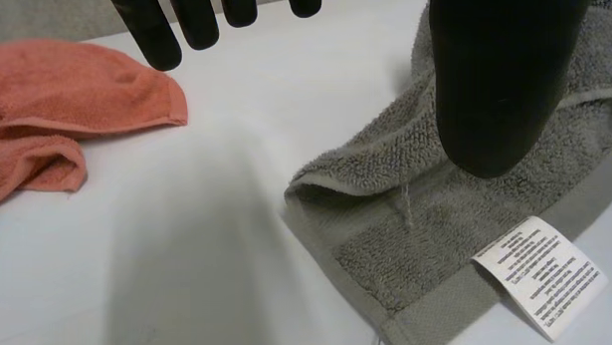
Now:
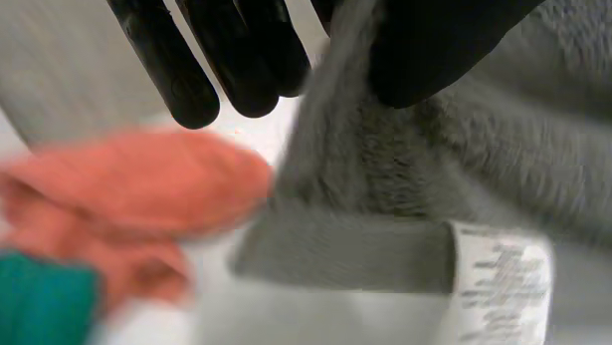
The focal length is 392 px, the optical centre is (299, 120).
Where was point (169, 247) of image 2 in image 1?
[71, 147]
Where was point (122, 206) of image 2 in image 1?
[25, 107]
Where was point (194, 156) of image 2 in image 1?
[109, 72]
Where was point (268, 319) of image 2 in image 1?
[160, 210]
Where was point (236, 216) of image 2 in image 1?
[143, 128]
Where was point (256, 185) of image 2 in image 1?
[167, 103]
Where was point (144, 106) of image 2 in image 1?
[62, 26]
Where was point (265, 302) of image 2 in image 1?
[159, 197]
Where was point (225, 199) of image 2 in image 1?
[134, 111]
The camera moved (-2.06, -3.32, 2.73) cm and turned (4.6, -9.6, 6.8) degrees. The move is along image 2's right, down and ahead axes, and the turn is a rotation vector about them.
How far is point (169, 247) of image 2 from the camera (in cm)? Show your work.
Same point in image 1: (71, 147)
Lens distortion: small
With the camera's turn undone = (71, 147) rotated by (-4.6, 9.6, -6.8) degrees = (156, 197)
Shift in y = 197 − 247 = -50 px
Pixels from centre = 197 − 120 = 77 px
Depth = (focal length × move down − pixels from centre × move ahead) ÷ shift = (392 × (-3.32) − 77 × 2.73) ÷ (-50) = (-1301.44 − 210.21) ÷ (-50) = -1511.65 ÷ (-50) = 30.2 cm
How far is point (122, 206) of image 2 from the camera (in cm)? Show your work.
Same point in image 1: (25, 107)
Lens distortion: small
With the camera's turn undone = (25, 107) rotated by (-4.6, 9.6, -6.8) degrees = (115, 164)
Shift in y = 164 − 206 = -42 px
Pixels from centre = 164 − 120 = 44 px
Depth = (focal length × move down − pixels from centre × move ahead) ÷ shift = (392 × (-3.32) − 44 × 2.73) ÷ (-42) = (-1301.44 − 120.12) ÷ (-42) = -1421.56 ÷ (-42) = 33.8 cm
